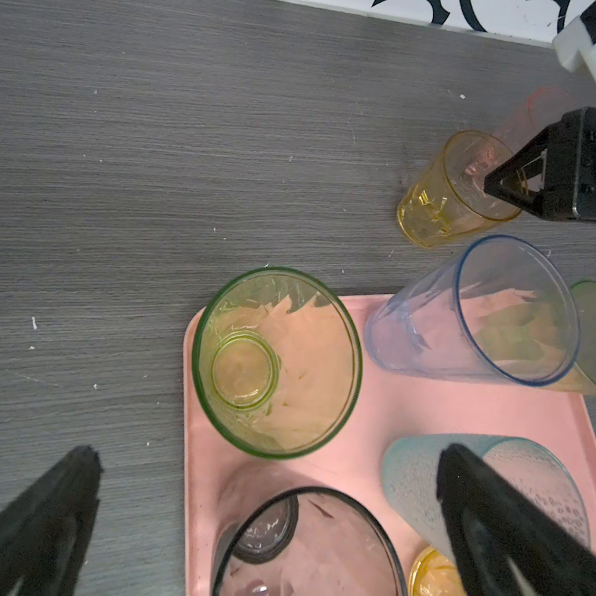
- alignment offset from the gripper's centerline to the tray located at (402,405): right: 12.6 cm / down: 16.2 cm
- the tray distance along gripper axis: 17.0 cm
